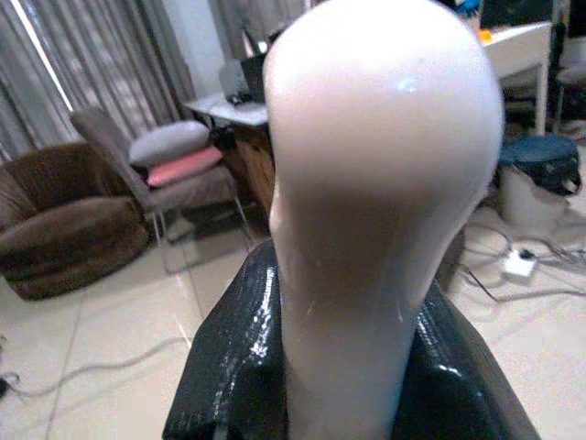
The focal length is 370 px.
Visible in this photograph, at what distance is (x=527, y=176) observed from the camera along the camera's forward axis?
1.21 metres

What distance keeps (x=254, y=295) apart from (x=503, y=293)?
1.21m

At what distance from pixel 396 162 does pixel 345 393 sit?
0.04 metres

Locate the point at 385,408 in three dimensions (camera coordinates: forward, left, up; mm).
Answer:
(60, -15, -31)

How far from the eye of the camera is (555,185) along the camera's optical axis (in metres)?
1.20

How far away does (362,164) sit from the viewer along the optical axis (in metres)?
0.06

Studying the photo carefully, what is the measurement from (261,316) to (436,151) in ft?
0.13

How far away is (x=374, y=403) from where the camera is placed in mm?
60

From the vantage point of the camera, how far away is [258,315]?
0.200 feet

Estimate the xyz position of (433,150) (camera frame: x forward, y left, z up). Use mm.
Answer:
(62, -23, 11)

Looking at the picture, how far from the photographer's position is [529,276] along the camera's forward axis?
1.09 meters

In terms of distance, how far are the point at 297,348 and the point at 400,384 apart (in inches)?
0.67

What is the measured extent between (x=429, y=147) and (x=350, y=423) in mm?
48

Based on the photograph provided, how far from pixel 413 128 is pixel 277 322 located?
0.04 meters

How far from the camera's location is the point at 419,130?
0.06m

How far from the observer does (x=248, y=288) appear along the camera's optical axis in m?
0.07

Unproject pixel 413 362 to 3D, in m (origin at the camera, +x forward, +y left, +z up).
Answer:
(0.057, -0.018, -0.022)

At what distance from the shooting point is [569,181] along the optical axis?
1218 millimetres
